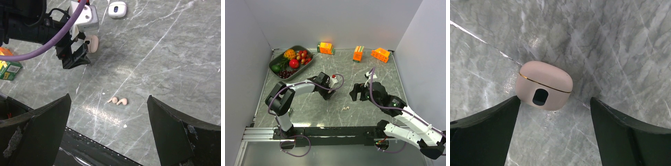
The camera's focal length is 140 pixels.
<question>In this picture, how far from the camera is the charging case seen at [544, 83]? In cm, please. Just the number.</question>
<answer>12.1</answer>
<question>When you look at this picture and think about how far things are from the camera, which would you say is nearer, the surface at [585, 21] or the surface at [593, 143]?</question>
<answer>surface at [585, 21]</answer>
<question>How far back from the lens is the surface at [501, 92]? In cm, please. Just the number.</question>
<answer>15.0</answer>
<question>Along the viewing direction, how far away is the surface at [595, 59]? In cm, please. Just the number.</question>
<answer>13.8</answer>
<question>Of the surface at [490, 139] and the surface at [622, 57], which is a longer way from the camera?</question>
<answer>surface at [622, 57]</answer>
<question>So how far away from us is the surface at [612, 126] in this picture? In cm, please. Just the number.</question>
<answer>8.8</answer>
